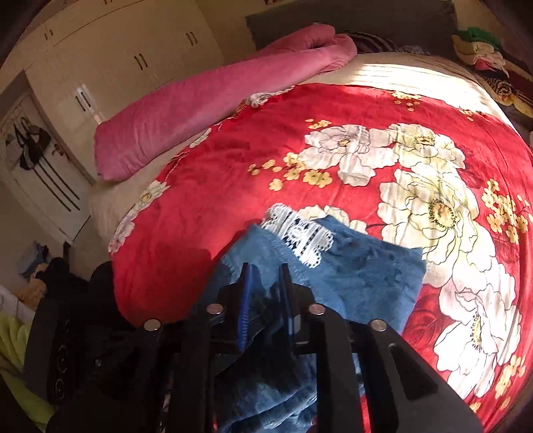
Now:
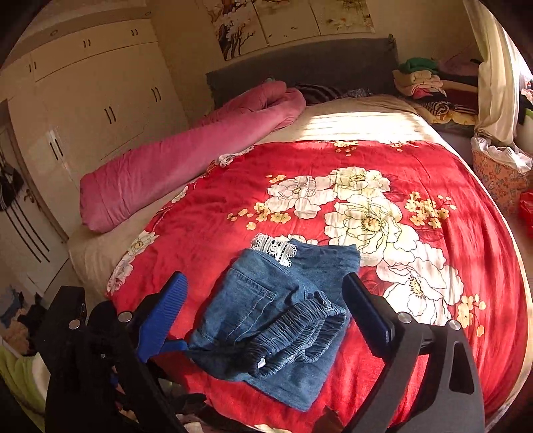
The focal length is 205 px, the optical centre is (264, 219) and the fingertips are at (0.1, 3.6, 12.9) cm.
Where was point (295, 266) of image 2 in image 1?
[325, 266]
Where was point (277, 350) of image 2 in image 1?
[257, 411]
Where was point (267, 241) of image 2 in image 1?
[289, 217]
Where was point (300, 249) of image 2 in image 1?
[338, 240]
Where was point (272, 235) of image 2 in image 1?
[301, 204]
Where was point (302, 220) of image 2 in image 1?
[348, 187]
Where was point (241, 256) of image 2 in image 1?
[243, 237]
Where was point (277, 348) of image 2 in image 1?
[257, 409]
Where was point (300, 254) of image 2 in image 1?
[337, 249]
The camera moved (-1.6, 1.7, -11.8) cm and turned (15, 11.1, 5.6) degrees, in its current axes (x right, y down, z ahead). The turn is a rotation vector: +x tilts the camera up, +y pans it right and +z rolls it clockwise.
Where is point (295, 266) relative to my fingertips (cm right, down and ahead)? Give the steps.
In image 1: (325, 266)
Lens distortion: small
With the camera's turn undone = (325, 266) rotated by (-15, -11.1, -5.6) degrees = (294, 319)
Disparity in y = 319 − 266 = 53 px
Pixels from centre = 319 − 219 = 100 px
Depth = (focal length × move down − pixels from centre × move ahead) ÷ disparity = (205 × 1.7 − 100 × (-11.8)) ÷ 53 = (348.5 − (-1180)) ÷ 53 = 1528.5 ÷ 53 = 28.8 cm
Right of the camera ≈ 4.5 cm
Down from the camera ≈ 6.9 cm
Offset = (right, down, depth) − fingertips = (4.5, 6.9, 28.8) − (0.1, 3.6, 12.9) = (4.4, 3.3, 15.9) cm
Would closing now pinch that exact spot? no
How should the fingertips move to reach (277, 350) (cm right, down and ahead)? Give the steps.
In image 1: (257, 411)
Lens distortion: too large to triangulate
Estimated depth ≈ 17.0 cm
Right of the camera ≈ 1.2 cm
Down from the camera ≈ 12.8 cm
Offset = (right, down, depth) − fingertips = (1.2, 12.8, 17.0) − (0.1, 3.6, 12.9) = (1.1, 9.2, 4.1) cm
Would closing now pinch that exact spot? no
